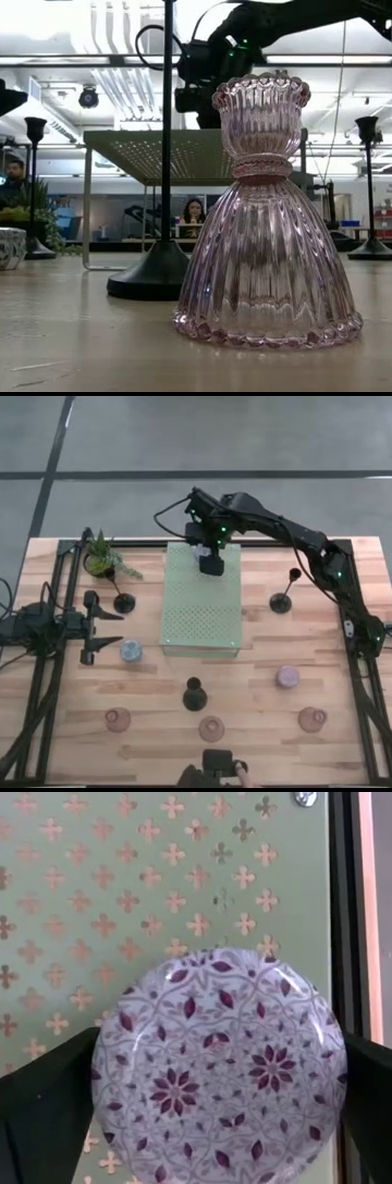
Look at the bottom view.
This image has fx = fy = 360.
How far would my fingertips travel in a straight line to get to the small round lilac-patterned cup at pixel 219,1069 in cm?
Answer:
That's about 3.1 cm.
